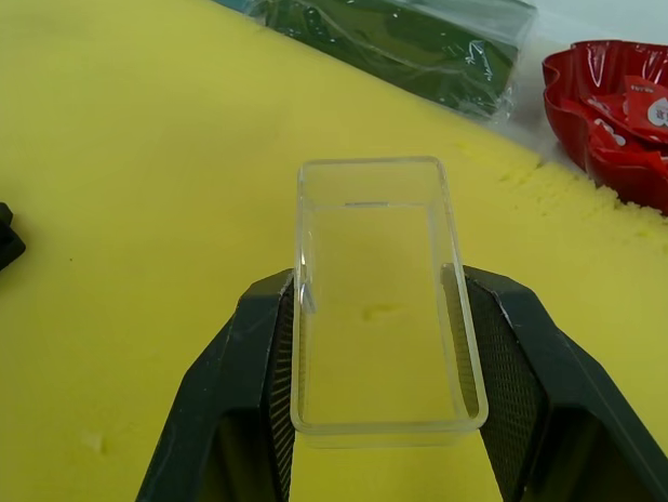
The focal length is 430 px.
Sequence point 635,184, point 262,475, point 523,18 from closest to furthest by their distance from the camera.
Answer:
1. point 262,475
2. point 635,184
3. point 523,18

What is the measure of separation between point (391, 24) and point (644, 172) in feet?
0.685

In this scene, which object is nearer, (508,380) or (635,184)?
(508,380)

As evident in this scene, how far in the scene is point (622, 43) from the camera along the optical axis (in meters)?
0.363

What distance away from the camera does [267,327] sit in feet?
0.230

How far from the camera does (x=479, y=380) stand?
0.245 ft

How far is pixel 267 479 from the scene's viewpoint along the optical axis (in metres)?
0.064

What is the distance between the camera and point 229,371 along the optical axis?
0.063 m

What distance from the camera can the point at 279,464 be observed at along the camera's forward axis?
64 mm

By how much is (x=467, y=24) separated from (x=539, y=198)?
6.28 inches

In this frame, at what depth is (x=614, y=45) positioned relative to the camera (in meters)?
0.364

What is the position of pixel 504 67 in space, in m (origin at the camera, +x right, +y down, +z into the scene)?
(0.127, -0.136, 0.310)

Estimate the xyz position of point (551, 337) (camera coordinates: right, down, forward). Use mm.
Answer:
(34, 13, 65)

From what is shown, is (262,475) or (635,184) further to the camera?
(635,184)

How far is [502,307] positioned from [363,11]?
0.335 meters

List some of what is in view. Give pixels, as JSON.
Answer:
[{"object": "clear cover", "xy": [375, 282]}]

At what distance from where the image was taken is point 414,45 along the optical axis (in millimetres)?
324

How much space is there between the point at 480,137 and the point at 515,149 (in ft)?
0.078
